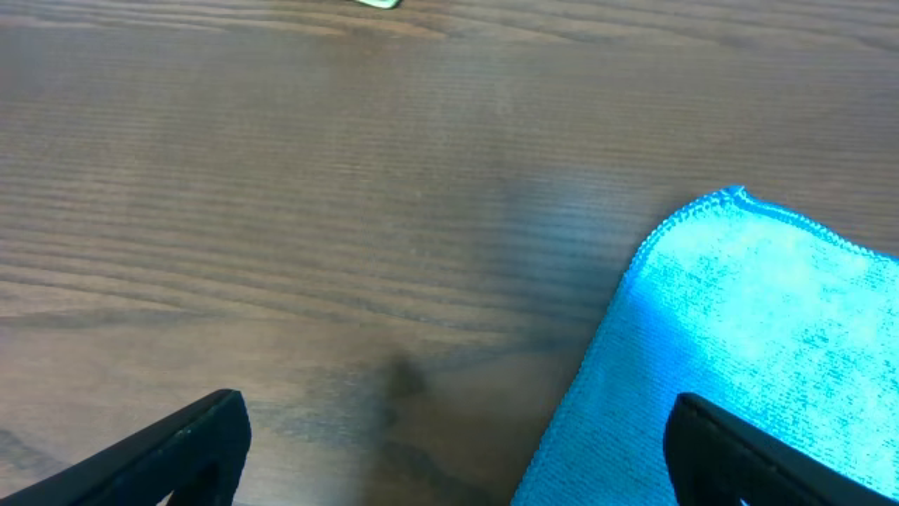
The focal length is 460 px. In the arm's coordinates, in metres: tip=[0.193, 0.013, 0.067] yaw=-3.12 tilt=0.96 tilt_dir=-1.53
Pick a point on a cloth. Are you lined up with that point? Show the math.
Cloth: at (750, 322)
Going straight down, the gripper lands at: (454, 452)
Gap right in the picture ≈ 0.118 m
Gap up in the picture ≈ 0.047 m
Picture right, in the arm's axes = (cos(yaw), sin(yaw)) = (cos(-3.12), sin(-3.12)) = (-1.000, -0.022)
Picture up, in the arm's axes = (-sin(yaw), cos(yaw)) = (0.022, -1.000)
Move = gap right × picture right + gap up × picture up = 0.118 × (-1.000, -0.022) + 0.047 × (0.022, -1.000) = (-0.117, -0.050) m
Target = tip + move = (0.193, 0.013) + (-0.117, -0.050) = (0.076, -0.037) m
Distance to move = √((-0.117)² + (-0.050)²) = 0.127 m
Lined up (within 0.02 m)? 0.127 ≥ 0.02, so no
